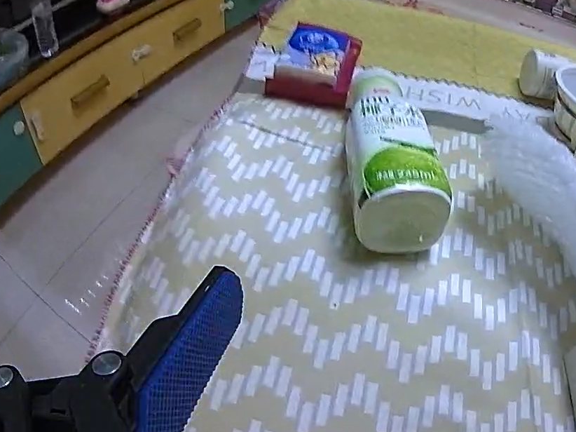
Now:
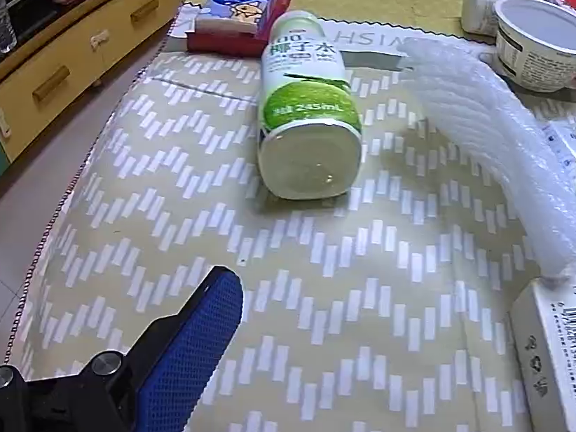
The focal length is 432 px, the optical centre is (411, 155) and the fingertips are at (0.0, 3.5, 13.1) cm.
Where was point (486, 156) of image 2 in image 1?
[548, 219]
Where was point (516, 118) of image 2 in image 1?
out of view
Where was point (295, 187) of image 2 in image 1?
[386, 243]
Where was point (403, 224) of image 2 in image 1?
[477, 279]
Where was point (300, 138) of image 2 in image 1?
[398, 201]
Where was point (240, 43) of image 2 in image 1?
[318, 92]
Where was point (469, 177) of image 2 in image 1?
[531, 237]
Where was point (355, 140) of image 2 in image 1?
[447, 205]
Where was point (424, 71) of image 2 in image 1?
[506, 145]
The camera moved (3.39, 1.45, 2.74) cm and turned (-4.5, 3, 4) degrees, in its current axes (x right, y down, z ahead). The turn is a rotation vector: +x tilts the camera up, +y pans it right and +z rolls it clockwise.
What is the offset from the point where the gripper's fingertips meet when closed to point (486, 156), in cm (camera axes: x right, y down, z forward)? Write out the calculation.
Match in image 1: (548, 219)
Lens distortion: too large to triangulate
Depth by eye ≈ 20.1 cm
Right of the camera = (x - centre x) × depth / focal length = (486 - 411) × 20.1 / 432 = 3.5 cm
Down from the camera = (y - centre y) × depth / focal length = (156 - 155) × 20.1 / 432 = 0.0 cm
From the fingertips = (right, down, depth) - fingertips = (3.5, 0.0, 20.1) - (0.0, 3.5, 13.1) = (3.5, -3.5, 7.0) cm
Between the fingers? no
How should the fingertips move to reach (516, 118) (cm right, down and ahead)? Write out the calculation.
Match in image 1: out of view, so can't triangulate
Depth by eye ≈ 18.5 cm
Right of the camera = (x - centre x) × depth / focal length = (516 - 411) × 18.5 / 432 = 4.5 cm
Down from the camera = (y - centre y) × depth / focal length = (118 - 155) × 18.5 / 432 = -1.6 cm
From the fingertips = (right, down, depth) - fingertips = (4.5, -1.6, 18.5) - (0.0, 3.5, 13.1) = (4.5, -5.1, 5.4) cm
Between the fingers? no
